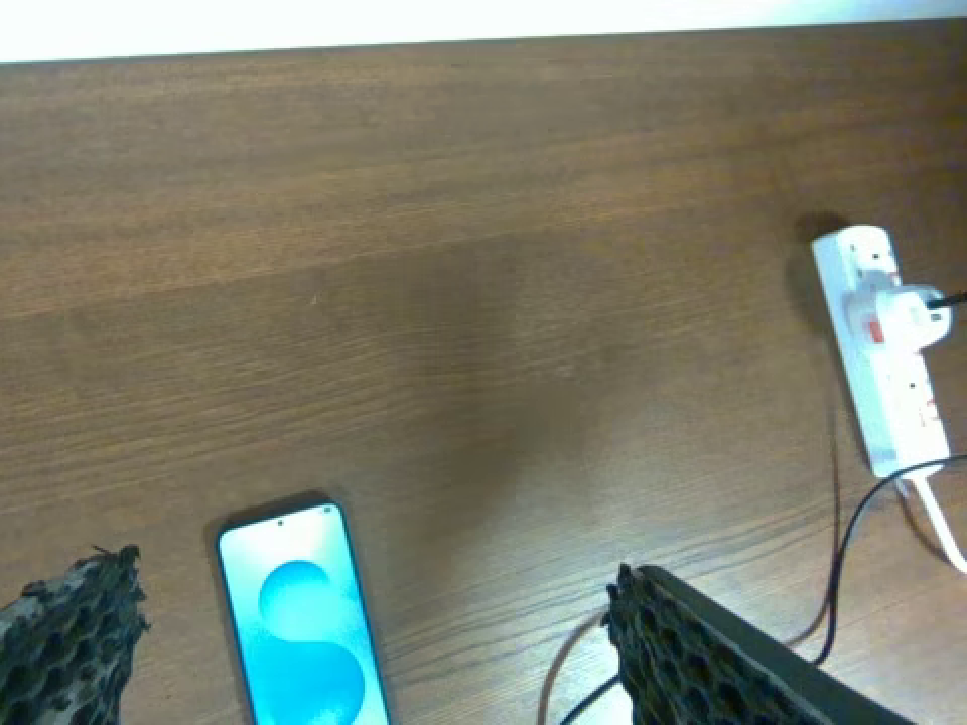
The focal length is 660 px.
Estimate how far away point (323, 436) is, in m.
0.402
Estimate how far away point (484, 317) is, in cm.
44.7
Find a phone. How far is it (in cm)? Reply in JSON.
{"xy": [299, 617], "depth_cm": 37.4}
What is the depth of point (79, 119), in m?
0.386
